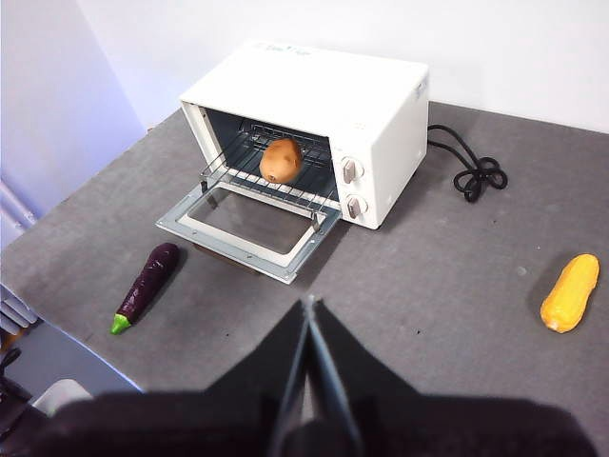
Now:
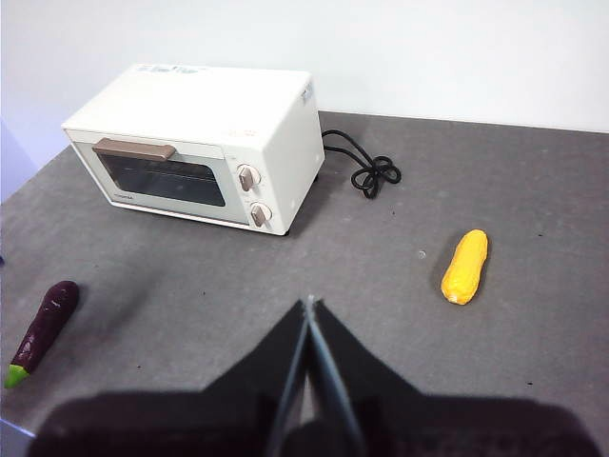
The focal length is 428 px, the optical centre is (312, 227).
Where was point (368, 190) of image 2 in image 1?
[470, 194]
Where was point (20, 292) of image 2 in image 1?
[127, 247]
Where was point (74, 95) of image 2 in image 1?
[184, 61]
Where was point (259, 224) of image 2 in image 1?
[353, 215]
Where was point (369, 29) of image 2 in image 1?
[496, 19]
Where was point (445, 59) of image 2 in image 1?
[577, 60]
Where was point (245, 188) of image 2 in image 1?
[347, 181]
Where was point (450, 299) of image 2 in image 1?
[549, 325]
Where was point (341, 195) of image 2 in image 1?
[439, 194]
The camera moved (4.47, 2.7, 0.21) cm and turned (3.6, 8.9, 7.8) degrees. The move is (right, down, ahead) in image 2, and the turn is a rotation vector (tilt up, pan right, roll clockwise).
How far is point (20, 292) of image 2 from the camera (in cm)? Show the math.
Same point in image 1: (127, 247)
Lens distortion: small
Without the rotation = (127, 247) rotated by (-3.6, -8.9, -7.8) degrees = (47, 309)
Parallax in x = 47 - 20 = 27 px
Pixels from centre = 47 - 312 = -265 px
Depth = (focal length * move right - pixels from centre * move ahead) / parallax = (428 * 4.47 - (-265) * 0.21) / 27 = (1913.16 - (-55.65)) / 27 = 1968.81 / 27 = 72.9 cm
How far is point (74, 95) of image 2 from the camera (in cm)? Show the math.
Same point in image 1: (184, 61)
Lens distortion: small
Without the rotation = (184, 61) rotated by (-3.6, -8.9, -7.8) degrees = (90, 106)
Parallax in x = 90 - 74 = 16 px
Pixels from centre = 90 - 312 = -222 px
Depth = (focal length * move right - pixels from centre * move ahead) / parallax = (428 * 4.47 - (-222) * 0.21) / 16 = (1913.16 - (-46.62)) / 16 = 1959.78 / 16 = 122.5 cm
